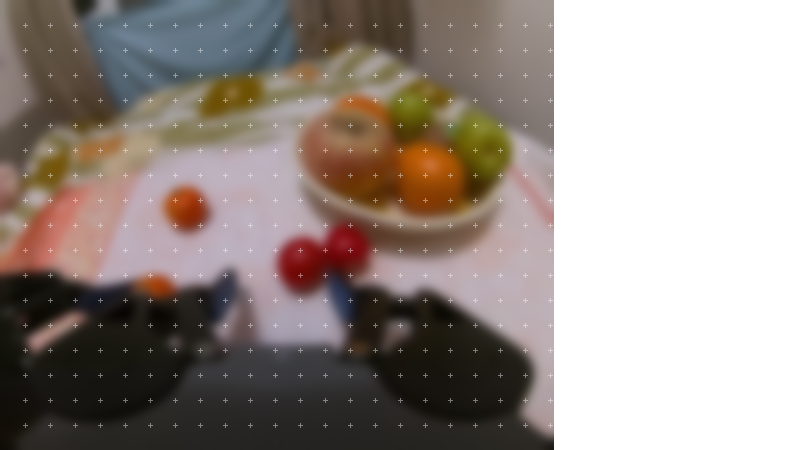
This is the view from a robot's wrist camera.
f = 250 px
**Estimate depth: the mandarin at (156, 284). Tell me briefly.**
About 5.6 inches.

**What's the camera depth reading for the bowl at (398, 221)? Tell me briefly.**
5.8 inches, roughly.

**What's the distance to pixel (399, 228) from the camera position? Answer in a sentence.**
The camera is 6.2 inches from pixel (399, 228).

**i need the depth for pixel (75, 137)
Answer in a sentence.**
The depth is 37.4 inches.

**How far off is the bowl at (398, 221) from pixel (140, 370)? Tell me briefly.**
Around 5.8 inches, point to point.

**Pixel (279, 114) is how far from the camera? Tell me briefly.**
About 28.7 inches from the camera.

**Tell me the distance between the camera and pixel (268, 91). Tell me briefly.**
Around 30.5 inches.

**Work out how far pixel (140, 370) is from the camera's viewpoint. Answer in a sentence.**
I'd say 1.7 inches.

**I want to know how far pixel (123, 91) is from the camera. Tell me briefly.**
Around 49.1 inches.

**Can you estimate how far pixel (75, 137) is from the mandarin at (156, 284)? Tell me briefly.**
roughly 51.9 inches

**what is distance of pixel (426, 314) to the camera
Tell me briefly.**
Estimated at 2.7 inches.

